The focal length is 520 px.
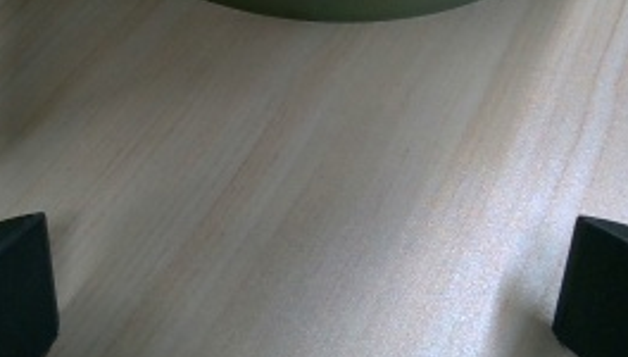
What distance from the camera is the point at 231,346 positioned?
0.303ft

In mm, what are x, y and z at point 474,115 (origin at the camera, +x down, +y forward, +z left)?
(-14, 124, -36)

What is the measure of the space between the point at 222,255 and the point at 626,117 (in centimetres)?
9.8

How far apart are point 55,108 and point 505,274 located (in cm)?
10.3

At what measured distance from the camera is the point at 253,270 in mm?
100

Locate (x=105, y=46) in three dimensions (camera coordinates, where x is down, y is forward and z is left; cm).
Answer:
(-3.3, 12.3, 5.1)

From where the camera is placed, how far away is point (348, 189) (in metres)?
0.111

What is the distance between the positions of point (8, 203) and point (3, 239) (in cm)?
3.8

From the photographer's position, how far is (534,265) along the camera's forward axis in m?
0.107

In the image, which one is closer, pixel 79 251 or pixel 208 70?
pixel 79 251

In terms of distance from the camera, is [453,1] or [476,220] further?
[453,1]

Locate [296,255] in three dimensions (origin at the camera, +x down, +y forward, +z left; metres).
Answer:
(0.015, 0.102, 0.004)

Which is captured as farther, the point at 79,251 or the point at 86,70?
the point at 86,70

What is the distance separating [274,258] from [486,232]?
4.4cm

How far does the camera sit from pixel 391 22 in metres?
0.135

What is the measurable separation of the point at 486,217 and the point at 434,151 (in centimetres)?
1.8

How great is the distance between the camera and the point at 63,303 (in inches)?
3.64

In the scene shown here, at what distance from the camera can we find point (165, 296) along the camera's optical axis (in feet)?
0.313

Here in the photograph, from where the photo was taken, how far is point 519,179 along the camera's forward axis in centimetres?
11.6

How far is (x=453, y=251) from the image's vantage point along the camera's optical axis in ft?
0.349

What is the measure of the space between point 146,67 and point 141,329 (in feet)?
0.205
